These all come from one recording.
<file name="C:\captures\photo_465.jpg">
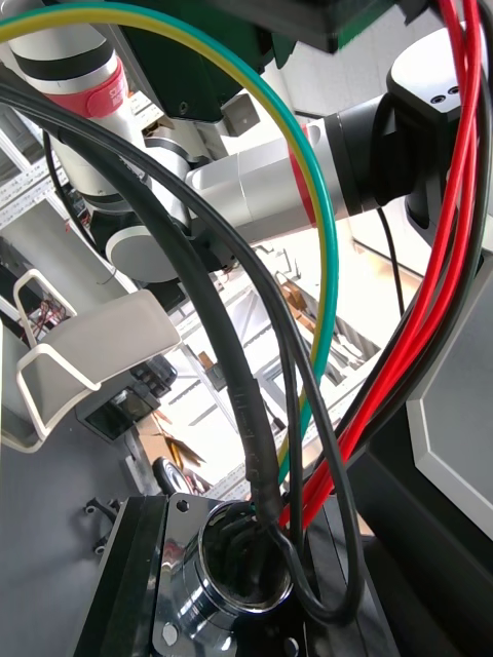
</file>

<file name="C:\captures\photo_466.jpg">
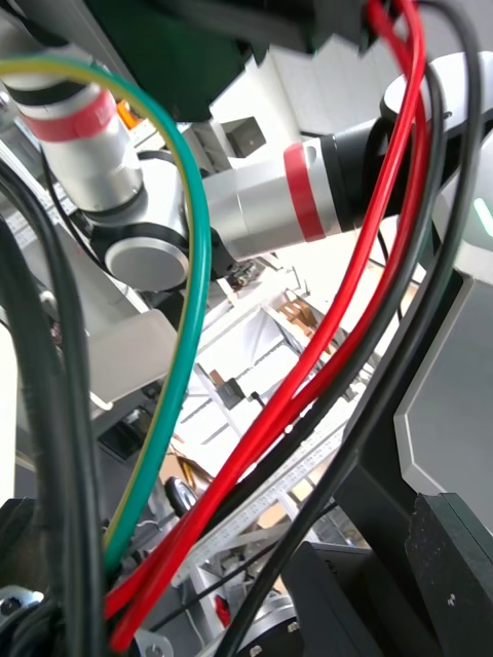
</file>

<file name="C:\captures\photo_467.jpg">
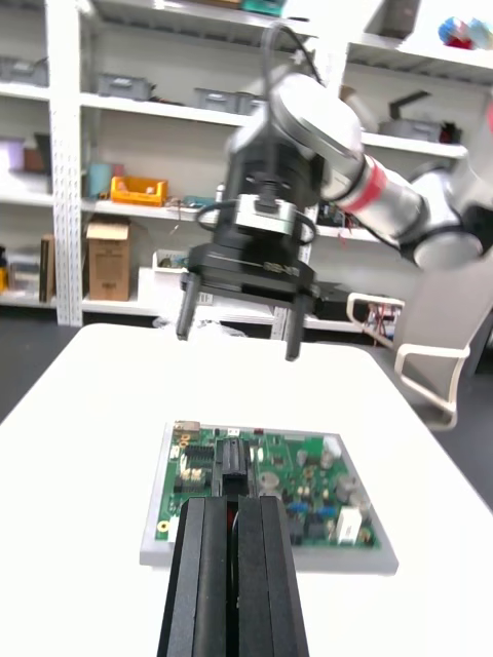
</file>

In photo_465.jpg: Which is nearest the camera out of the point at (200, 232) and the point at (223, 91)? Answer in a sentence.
Between the point at (200, 232) and the point at (223, 91), the lens is nearest to the point at (223, 91).
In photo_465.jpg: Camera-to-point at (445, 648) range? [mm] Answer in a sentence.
The camera sees the point at (445, 648) at a depth of 159 millimeters.
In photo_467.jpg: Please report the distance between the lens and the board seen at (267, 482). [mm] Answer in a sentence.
The board seen at (267, 482) lies at roughly 365 millimeters from the camera.
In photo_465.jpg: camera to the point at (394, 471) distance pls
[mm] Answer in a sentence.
The camera depth at the point at (394, 471) is 171 millimeters.
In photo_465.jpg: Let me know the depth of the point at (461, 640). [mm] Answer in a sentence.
Measured from the camera, the point at (461, 640) is 158 millimeters away.
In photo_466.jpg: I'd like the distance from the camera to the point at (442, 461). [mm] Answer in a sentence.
Measured from the camera, the point at (442, 461) is 164 millimeters away.
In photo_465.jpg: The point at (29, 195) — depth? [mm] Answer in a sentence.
In camera coordinates, the point at (29, 195) has a depth of 1307 millimeters.
